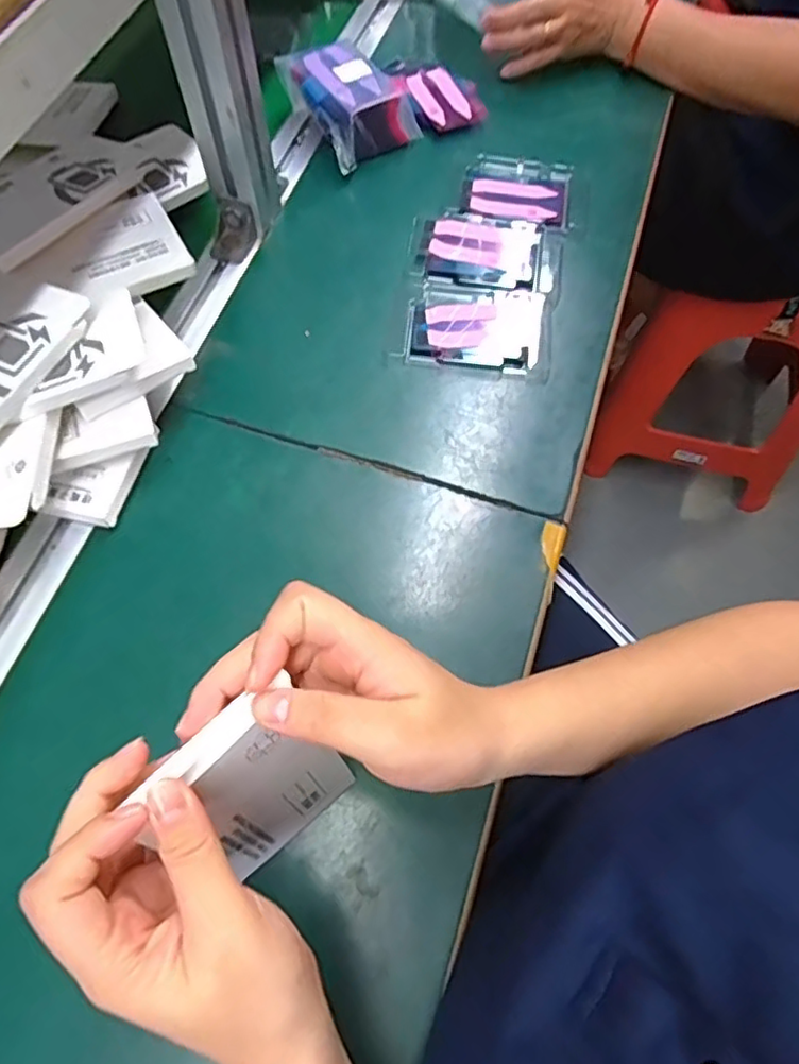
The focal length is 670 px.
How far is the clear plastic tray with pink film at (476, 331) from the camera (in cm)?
53.0
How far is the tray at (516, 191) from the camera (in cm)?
59.5
